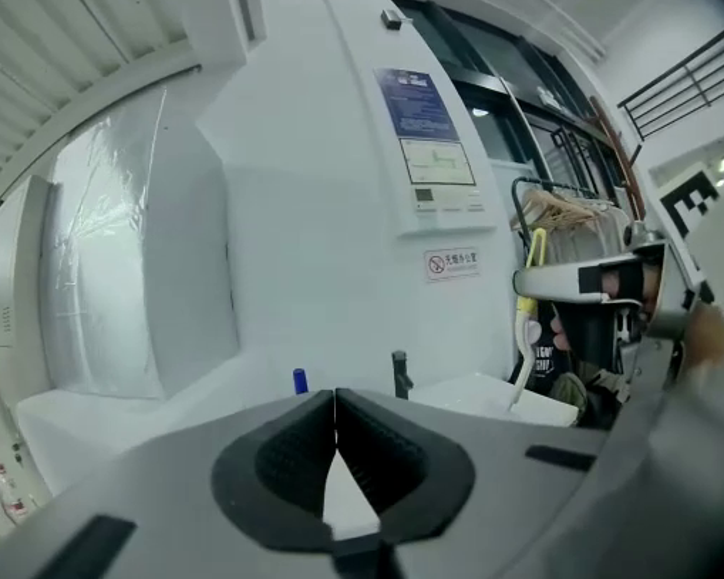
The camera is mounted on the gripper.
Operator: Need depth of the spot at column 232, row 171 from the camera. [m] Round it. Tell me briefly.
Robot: The estimated depth of the spot at column 232, row 171 from the camera is 0.64 m.
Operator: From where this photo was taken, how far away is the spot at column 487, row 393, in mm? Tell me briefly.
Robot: In this image, the depth of the spot at column 487, row 393 is roughly 621 mm.
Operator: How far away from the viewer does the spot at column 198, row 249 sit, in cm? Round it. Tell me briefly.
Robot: From the lens, the spot at column 198, row 249 is about 44 cm away.
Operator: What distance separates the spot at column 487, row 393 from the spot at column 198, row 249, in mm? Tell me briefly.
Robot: The spot at column 487, row 393 and the spot at column 198, row 249 are 937 mm apart.
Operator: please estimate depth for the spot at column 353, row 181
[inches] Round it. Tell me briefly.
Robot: From the lens, the spot at column 353, row 181 is about 29 in away.
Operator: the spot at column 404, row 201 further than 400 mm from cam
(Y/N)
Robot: Y
